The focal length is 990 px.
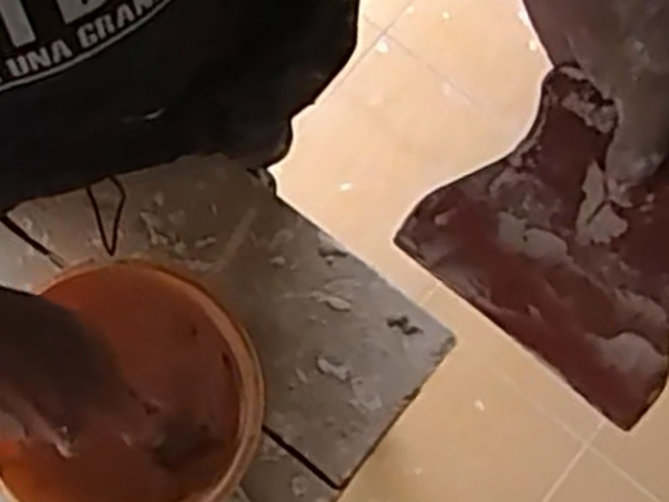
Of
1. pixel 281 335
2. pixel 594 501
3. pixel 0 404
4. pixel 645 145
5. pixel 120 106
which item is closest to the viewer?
pixel 645 145

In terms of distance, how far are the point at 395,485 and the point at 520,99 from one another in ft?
2.50

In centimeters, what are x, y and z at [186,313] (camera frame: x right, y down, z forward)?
(-10.9, 4.6, 72.9)

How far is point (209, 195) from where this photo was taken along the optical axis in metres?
0.75

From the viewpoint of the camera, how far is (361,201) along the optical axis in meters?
1.93

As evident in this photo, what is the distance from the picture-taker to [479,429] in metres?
1.85

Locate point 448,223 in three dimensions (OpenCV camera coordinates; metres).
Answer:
(0.049, -0.012, 0.429)

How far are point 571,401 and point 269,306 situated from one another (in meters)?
1.19

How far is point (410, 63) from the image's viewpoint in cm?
195.9

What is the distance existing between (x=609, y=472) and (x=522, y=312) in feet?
4.93

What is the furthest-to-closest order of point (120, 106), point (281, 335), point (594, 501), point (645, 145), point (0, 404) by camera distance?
point (594, 501) > point (281, 335) > point (0, 404) > point (120, 106) > point (645, 145)

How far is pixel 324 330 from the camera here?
0.75m

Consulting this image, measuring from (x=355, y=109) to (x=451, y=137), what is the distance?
0.643 ft

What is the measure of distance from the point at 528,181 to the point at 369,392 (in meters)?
0.36

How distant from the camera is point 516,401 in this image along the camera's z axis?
6.068 feet

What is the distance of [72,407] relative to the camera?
1.705ft

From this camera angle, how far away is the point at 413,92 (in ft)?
6.42

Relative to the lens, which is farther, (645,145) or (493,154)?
(493,154)

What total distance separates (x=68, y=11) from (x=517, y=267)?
0.21 m

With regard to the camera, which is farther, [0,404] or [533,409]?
[533,409]

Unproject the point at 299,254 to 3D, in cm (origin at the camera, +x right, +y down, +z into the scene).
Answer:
(-2.6, 0.2, 75.4)

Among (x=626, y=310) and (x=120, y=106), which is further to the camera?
(x=120, y=106)

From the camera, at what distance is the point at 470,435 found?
1.85 m
